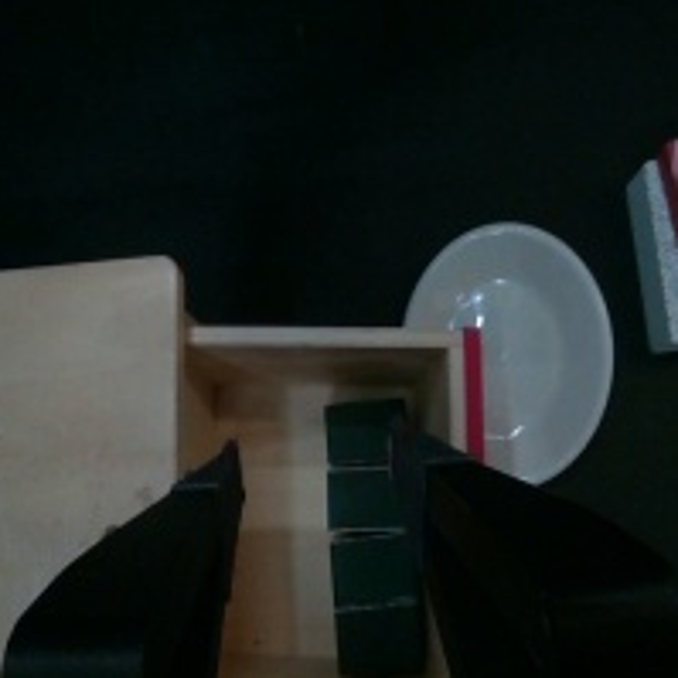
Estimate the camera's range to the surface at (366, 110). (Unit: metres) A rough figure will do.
0.32 m
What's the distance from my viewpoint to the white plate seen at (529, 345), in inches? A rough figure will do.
12 in
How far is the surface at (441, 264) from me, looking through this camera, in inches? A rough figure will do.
12 in
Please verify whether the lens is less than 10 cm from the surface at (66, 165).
No
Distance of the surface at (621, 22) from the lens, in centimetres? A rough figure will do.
32 cm
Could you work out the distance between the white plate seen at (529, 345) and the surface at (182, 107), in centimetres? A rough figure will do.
23 cm
